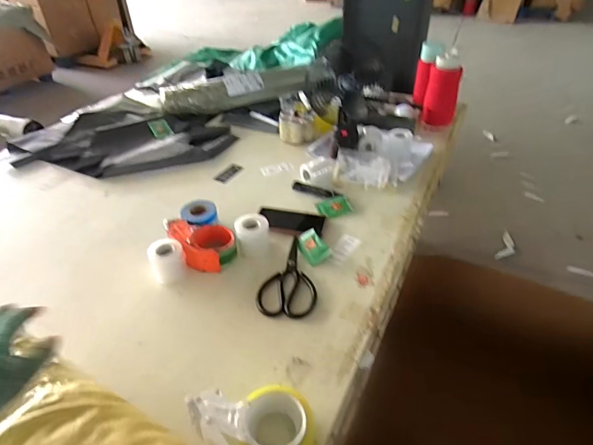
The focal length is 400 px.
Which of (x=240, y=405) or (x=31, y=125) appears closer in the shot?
(x=240, y=405)

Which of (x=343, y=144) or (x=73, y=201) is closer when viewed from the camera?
(x=73, y=201)

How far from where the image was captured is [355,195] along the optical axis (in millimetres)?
1018

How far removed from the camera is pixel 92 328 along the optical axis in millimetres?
702

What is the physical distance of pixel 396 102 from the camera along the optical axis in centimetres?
139.0

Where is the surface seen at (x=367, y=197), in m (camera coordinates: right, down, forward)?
(0.180, -0.062, 1.011)

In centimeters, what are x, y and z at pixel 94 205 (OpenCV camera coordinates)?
(-50.0, -4.2, 98.9)

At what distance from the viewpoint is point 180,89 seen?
1417 mm

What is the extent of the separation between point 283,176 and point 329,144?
18.1cm

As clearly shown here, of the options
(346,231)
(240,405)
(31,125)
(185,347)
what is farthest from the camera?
(31,125)

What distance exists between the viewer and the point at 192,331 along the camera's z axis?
0.703 metres

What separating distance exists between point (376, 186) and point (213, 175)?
1.450 feet

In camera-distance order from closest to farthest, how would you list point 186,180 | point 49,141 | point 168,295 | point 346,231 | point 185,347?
point 185,347, point 168,295, point 346,231, point 186,180, point 49,141

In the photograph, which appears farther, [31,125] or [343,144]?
[31,125]

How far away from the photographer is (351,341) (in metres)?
0.680

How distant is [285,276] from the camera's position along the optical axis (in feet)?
2.591

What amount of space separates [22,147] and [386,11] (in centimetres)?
135.8

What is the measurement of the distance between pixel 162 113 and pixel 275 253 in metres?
0.775

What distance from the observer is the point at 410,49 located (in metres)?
1.568

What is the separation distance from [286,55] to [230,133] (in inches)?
55.30

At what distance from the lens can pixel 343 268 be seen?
32.19 inches

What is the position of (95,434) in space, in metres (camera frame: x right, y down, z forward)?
(-0.208, 0.220, 0.414)

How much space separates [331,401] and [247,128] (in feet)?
3.105
